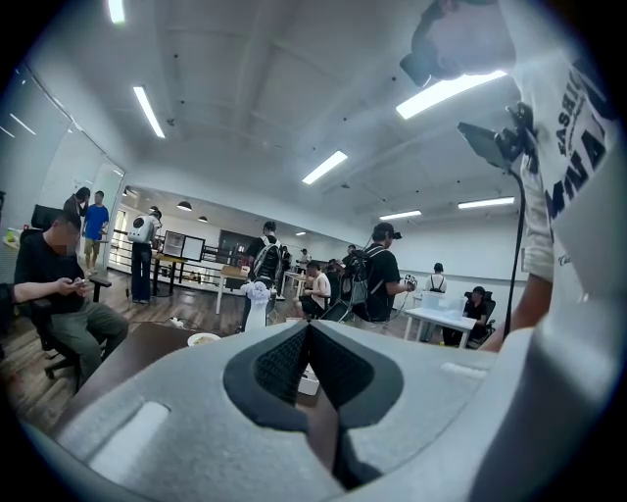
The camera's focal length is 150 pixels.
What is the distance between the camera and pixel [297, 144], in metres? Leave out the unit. 2.946
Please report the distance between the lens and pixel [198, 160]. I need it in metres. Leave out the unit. 2.867
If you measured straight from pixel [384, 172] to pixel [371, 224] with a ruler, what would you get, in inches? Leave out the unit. 114.8
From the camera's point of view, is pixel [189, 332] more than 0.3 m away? Yep
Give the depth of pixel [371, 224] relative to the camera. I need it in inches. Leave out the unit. 227.0
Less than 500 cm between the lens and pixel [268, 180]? Yep
